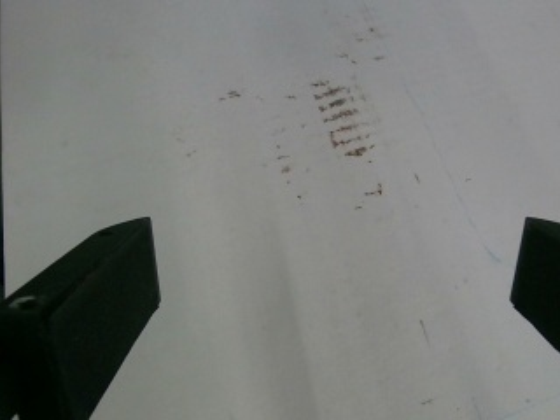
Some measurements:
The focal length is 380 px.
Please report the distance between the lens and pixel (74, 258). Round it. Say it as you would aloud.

eight centimetres

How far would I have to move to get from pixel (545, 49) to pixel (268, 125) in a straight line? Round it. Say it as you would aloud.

twenty-six centimetres

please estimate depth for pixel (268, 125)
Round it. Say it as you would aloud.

twenty-eight centimetres

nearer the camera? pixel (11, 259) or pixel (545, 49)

pixel (11, 259)

